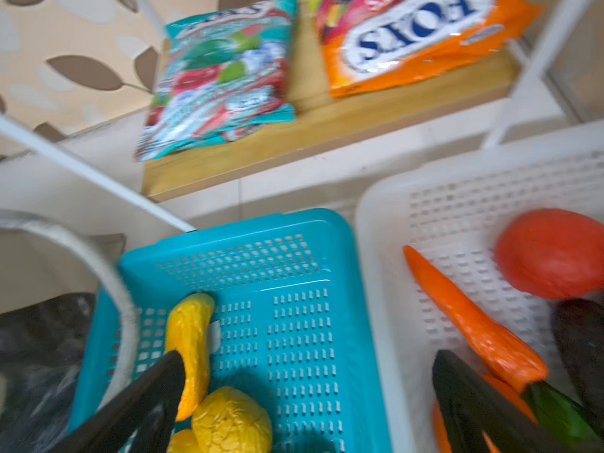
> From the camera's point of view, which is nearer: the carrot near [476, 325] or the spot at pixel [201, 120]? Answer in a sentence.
When the carrot near [476, 325] and the spot at pixel [201, 120] are compared by distance to the camera, the closer is the spot at pixel [201, 120].
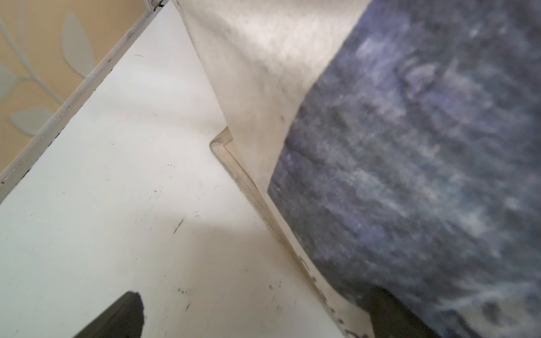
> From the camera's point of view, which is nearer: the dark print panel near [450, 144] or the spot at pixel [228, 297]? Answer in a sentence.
When the dark print panel near [450, 144] and the spot at pixel [228, 297] are compared by distance to the camera, the closer is the dark print panel near [450, 144].
